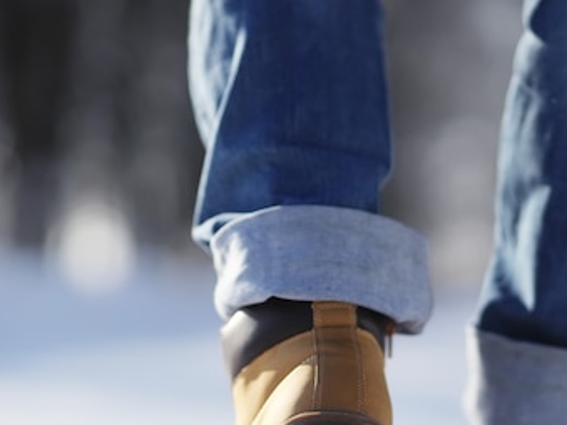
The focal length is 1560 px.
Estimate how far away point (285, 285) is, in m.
0.868
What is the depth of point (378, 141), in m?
0.913
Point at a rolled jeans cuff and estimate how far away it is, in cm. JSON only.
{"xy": [323, 261], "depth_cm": 87.2}
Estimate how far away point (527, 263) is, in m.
0.970
